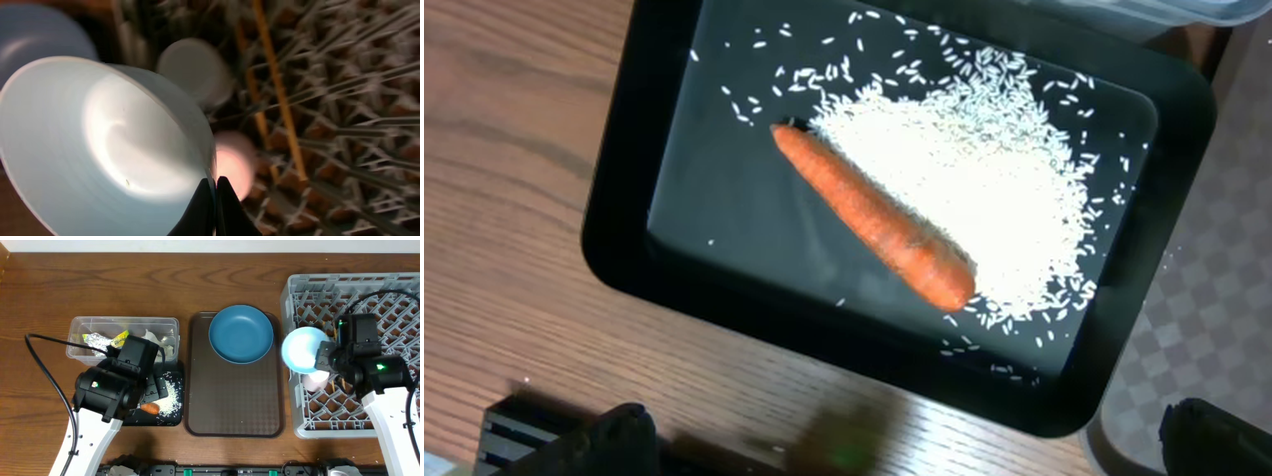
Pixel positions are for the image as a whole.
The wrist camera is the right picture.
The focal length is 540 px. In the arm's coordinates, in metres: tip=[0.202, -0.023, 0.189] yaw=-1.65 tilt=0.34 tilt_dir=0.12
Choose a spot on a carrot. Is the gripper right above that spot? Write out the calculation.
Carrot: at (867, 238)
Where the gripper would land: (927, 268)
Gap right in the picture ~ -0.030 m
Gap up in the picture ~ 0.013 m
Picture right, in the arm's axes = (cos(yaw), sin(yaw)) = (cos(-1.65), sin(-1.65)) = (-0.079, -0.997)
Picture up, in the arm's axes = (-sin(yaw), cos(yaw)) = (0.997, -0.079)
Move = gap right * picture right + gap up * picture up = -0.030 * (-0.079, -0.997) + 0.013 * (0.997, -0.079) = (0.015, 0.029) m
New position = tip + move = (0.202, -0.023) + (0.015, 0.029) = (0.217, 0.006) m
Distance to move = sqrt(0.015**2 + 0.029**2) = 0.033 m
Lined up (within 0.02 m)? 0.033 >= 0.02, so no
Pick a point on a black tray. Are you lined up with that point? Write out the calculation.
Black tray: at (688, 190)
Where the gripper would land: (927, 268)
Gap right in the picture ~ -0.135 m
Gap up in the picture ~ 0.035 m
Picture right, in the arm's axes = (cos(yaw), sin(yaw)) = (cos(-1.65), sin(-1.65)) = (-0.079, -0.997)
Picture up, in the arm's axes = (-sin(yaw), cos(yaw)) = (0.997, -0.079)
Move = gap right * picture right + gap up * picture up = -0.135 * (-0.079, -0.997) + 0.035 * (0.997, -0.079) = (0.046, 0.132) m
New position = tip + move = (0.202, -0.023) + (0.046, 0.132) = (0.248, 0.109) m
Distance to move = sqrt(0.046**2 + 0.132**2) = 0.140 m
Lined up (within 0.02 m)? 0.140 >= 0.02, so no
